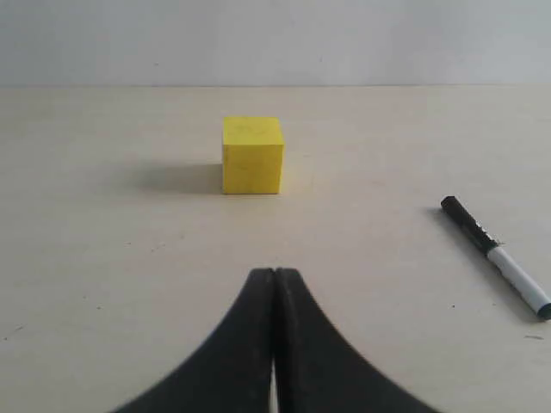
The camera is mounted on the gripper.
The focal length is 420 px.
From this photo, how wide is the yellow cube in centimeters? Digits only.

5.9

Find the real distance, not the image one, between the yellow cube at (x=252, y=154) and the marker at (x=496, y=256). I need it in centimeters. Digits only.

23.9

